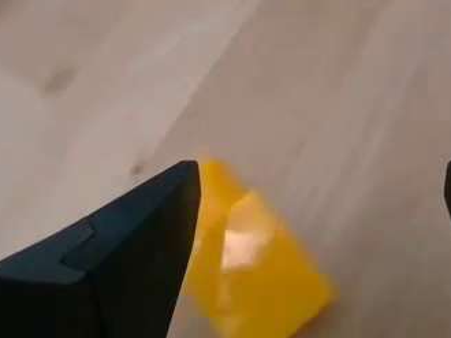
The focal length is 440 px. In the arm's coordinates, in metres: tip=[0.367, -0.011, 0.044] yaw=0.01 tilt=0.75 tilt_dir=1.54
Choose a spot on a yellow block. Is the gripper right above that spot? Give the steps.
Yellow block: at (246, 260)
Spot straight below the gripper: (302, 219)
Error right in the picture ≈ -0.019 m
Error up in the picture ≈ -0.016 m
Picture right, in the arm's axes = (cos(yaw), sin(yaw)) = (cos(0.01), sin(0.01)) = (1.000, 0.010)
Picture up, in the arm's axes = (-sin(yaw), cos(yaw)) = (-0.010, 1.000)
Move = error right × picture right + error up × picture up = -0.019 × (1.000, 0.010) + (-0.016) × (-0.010, 1.000) = (-0.019, -0.016) m
Target = tip + move = (0.367, -0.011) + (-0.019, -0.016) = (0.348, -0.027) m
Distance to move = √((-0.019)² + (-0.016)²) = 0.025 m
Lined up (within 0.02 m)? 0.025 ≥ 0.02, so no
